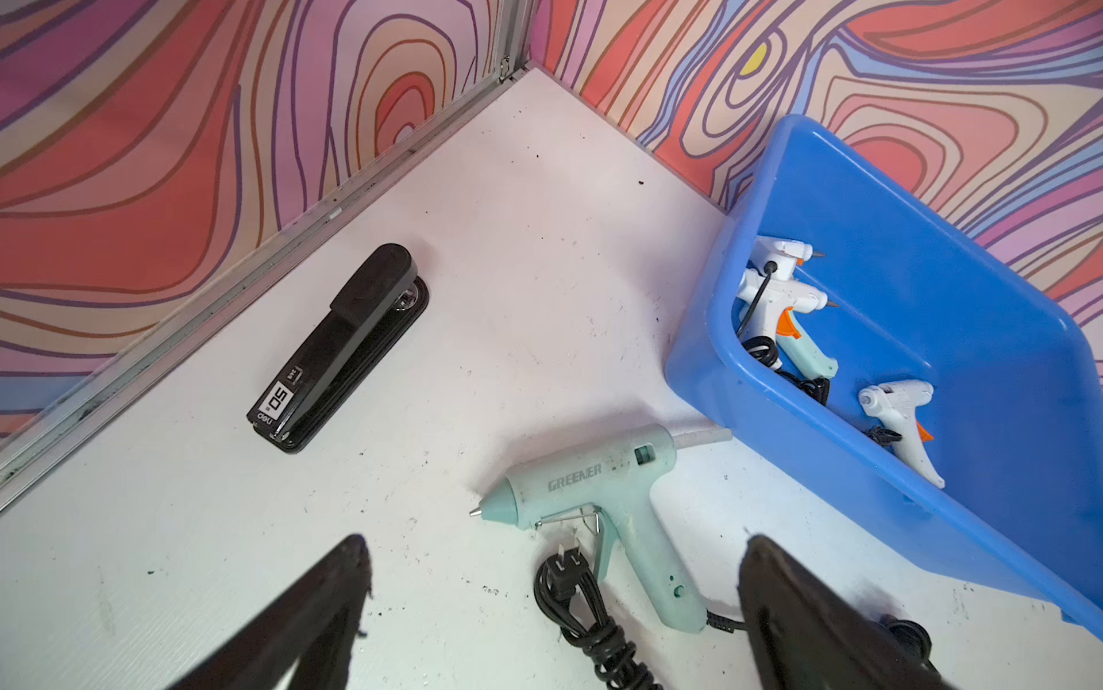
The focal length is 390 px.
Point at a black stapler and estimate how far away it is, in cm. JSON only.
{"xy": [381, 300], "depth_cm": 27.0}
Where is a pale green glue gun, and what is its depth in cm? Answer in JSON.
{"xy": [603, 475], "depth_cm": 29.3}
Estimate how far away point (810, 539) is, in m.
0.37
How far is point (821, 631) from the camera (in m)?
0.07
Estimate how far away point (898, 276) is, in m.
0.45
